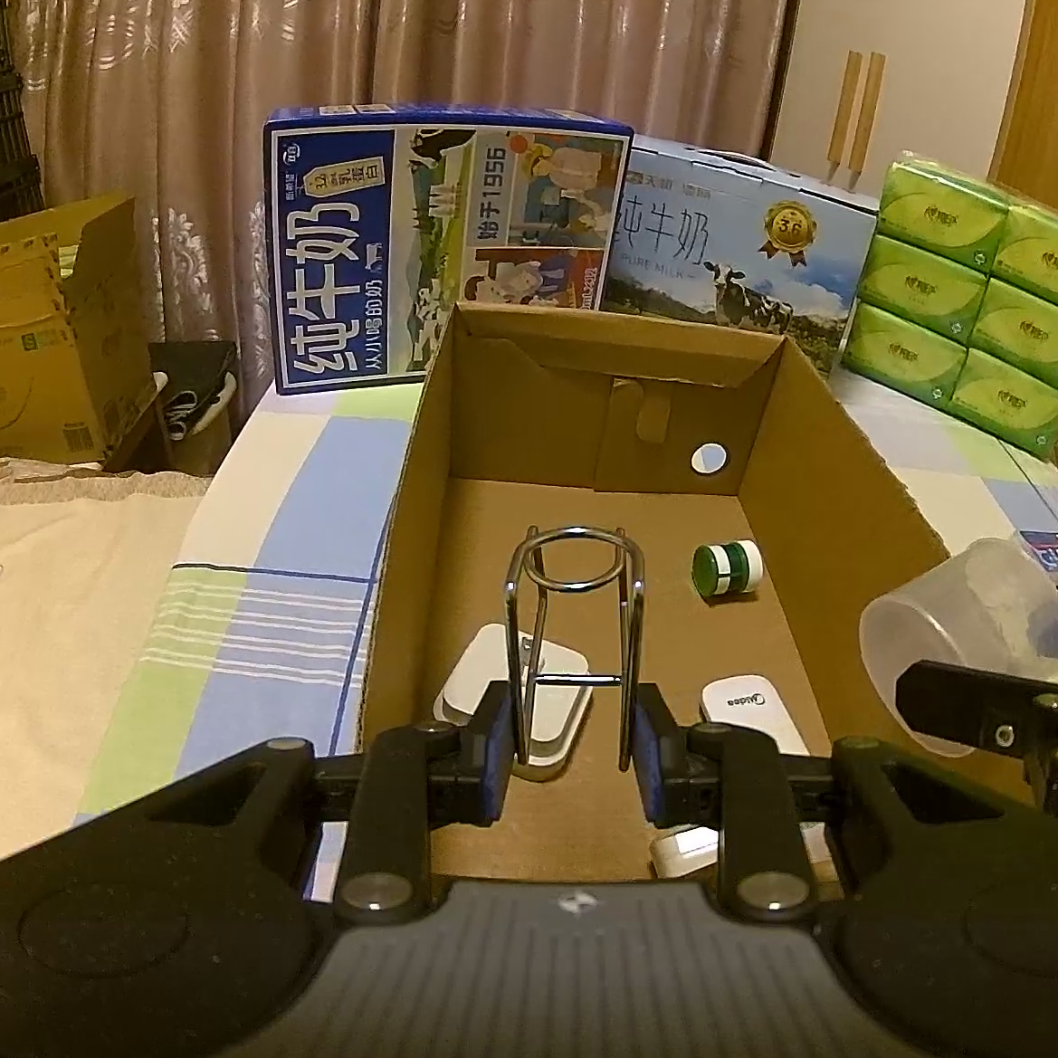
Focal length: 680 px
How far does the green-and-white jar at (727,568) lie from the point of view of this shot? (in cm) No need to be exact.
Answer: 38
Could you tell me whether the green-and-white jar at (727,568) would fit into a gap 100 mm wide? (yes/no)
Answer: Yes
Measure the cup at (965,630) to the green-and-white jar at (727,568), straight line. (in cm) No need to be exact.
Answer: 23
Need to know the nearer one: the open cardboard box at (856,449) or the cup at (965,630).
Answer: cup
